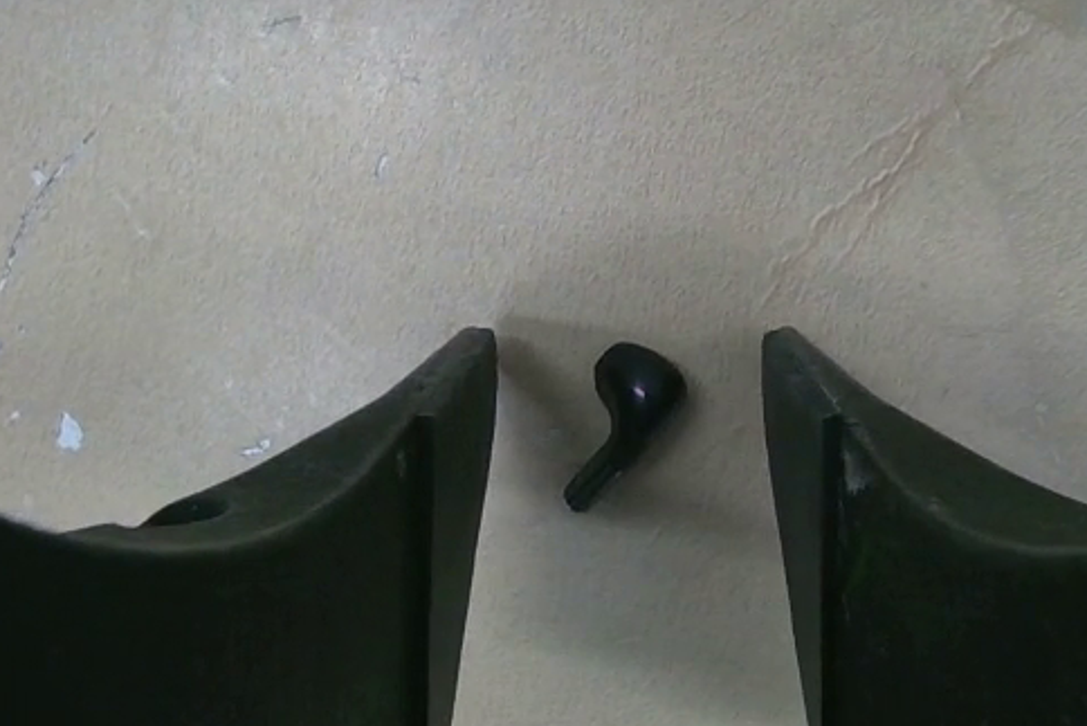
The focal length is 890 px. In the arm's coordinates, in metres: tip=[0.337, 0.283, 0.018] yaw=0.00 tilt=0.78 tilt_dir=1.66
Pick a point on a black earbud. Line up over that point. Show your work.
Black earbud: pixel (638, 383)
Spot straight below the gripper: (632, 342)
Offset right in the picture ≈ 0.002 m
Offset up in the picture ≈ -0.007 m
Picture right, in the arm's axes = (cos(yaw), sin(yaw)) = (cos(0.00), sin(0.00)) = (1.000, 0.000)
Picture up, in the arm's axes = (-sin(yaw), cos(yaw)) = (0.000, 1.000)
Move = offset right · picture right + offset up · picture up = 0.002 · (1.000, 0.000) + (-0.007) · (0.000, 1.000) = (0.002, -0.007) m
Target = tip + move = (0.337, 0.283) + (0.002, -0.007) = (0.339, 0.276) m
Length of the move = √(0.002² + (-0.007)²) = 0.007 m
Already lined up (within 0.02 m)? 0.007 < 0.02, so yes
